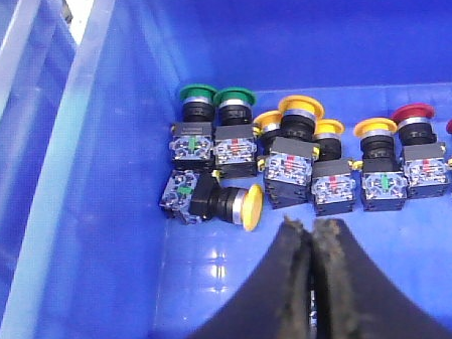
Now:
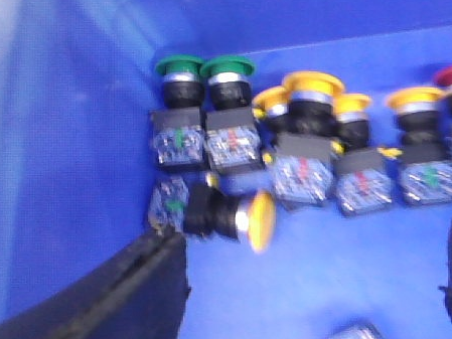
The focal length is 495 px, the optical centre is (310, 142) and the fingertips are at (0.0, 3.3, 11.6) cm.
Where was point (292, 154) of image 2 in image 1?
[282, 152]
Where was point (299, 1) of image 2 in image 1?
[295, 50]
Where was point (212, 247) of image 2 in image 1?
[211, 227]
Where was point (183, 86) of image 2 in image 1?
[200, 106]
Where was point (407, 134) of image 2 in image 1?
[369, 152]
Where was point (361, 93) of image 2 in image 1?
[336, 120]
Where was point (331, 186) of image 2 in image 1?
[310, 183]
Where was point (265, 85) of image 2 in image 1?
[263, 112]
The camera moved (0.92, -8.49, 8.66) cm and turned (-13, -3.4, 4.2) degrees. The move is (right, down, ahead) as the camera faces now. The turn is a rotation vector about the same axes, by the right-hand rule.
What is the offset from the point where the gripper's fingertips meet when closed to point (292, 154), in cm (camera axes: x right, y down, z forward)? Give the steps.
Match in image 1: (282, 152)
Lens distortion: small
Without the rotation = (282, 152) rotated by (13, 3.4, -4.2) degrees = (308, 39)
Disparity in y = 39 - 154 = -115 px
Pixels from centre = 39 - 142 = -103 px
Depth = (focal length * move down - pixels from centre * move ahead) / disparity = (495 * (-8.49) - (-103) * 8.66) / (-115) = (-4202.55 - (-891.98)) / (-115) = -3310.57 / (-115) = 28.8 cm
Right of the camera = (x - centre x) * depth / focal length = (292 - 310) * 28.8 / 495 = -1.0 cm
Down from the camera = (y - centre y) * depth / focal length = (154 - 142) * 28.8 / 495 = 0.7 cm
From the fingertips = (right, down, depth) - fingertips = (-1.0, 0.7, 28.8) - (0.0, 3.3, 11.6) = (-1.0, -2.6, 17.2) cm
Between the fingers? no
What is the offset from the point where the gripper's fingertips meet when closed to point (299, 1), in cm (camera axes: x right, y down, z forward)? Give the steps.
Match in image 1: (295, 50)
Lens distortion: small
Without the rotation = (295, 50) rotated by (13, 3.4, -4.2) degrees = (313, -73)
Disparity in y = -73 - 1 = -74 px
Pixels from centre = -73 - 142 = -215 px
Depth = (focal length * move down - pixels from centre * move ahead) / disparity = (495 * (-8.49) - (-215) * 8.66) / (-74) = (-4202.55 - (-1861.9)) / (-74) = -2340.65 / (-74) = 31.6 cm
Right of the camera = (x - centre x) * depth / focal length = (299 - 310) * 31.6 / 495 = -0.7 cm
Down from the camera = (y - centre y) * depth / focal length = (1 - 142) * 31.6 / 495 = -9.0 cm
From the fingertips = (right, down, depth) - fingertips = (-0.7, -9.0, 31.6) - (0.0, 3.3, 11.6) = (-0.7, -12.3, 20.0) cm
Between the fingers? no
